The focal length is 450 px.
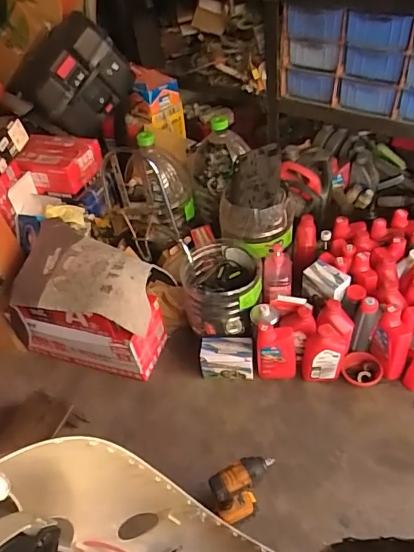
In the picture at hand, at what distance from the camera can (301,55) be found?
1.73 meters

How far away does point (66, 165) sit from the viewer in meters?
1.67

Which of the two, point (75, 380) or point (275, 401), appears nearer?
point (275, 401)

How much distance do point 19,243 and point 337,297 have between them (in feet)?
3.62

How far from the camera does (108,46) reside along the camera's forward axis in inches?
68.89

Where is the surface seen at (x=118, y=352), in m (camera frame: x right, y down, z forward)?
(-0.282, 0.244, 1.406)

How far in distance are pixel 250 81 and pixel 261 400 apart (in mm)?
1229

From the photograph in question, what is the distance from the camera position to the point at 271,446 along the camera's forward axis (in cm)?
128.2

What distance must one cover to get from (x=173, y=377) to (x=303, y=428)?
455 mm

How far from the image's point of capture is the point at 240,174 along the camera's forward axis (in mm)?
1568

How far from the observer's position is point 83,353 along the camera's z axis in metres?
1.50

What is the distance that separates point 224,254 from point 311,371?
483 millimetres

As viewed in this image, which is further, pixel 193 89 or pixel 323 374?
pixel 193 89

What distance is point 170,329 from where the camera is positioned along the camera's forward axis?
163.6 centimetres

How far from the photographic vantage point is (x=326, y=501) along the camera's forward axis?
115.5cm

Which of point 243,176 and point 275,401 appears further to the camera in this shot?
point 243,176

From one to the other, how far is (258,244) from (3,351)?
1.01 m

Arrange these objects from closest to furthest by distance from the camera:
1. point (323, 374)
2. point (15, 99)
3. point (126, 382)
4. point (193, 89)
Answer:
1. point (323, 374)
2. point (126, 382)
3. point (15, 99)
4. point (193, 89)

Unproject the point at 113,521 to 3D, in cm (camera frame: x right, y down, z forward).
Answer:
(-12.8, 33.4, 58.0)

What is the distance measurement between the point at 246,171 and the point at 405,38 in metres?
0.61

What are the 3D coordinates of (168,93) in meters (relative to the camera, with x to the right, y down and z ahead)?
(-0.167, -0.773, 2.032)

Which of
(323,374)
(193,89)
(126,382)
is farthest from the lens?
(193,89)

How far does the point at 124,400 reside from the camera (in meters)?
1.48
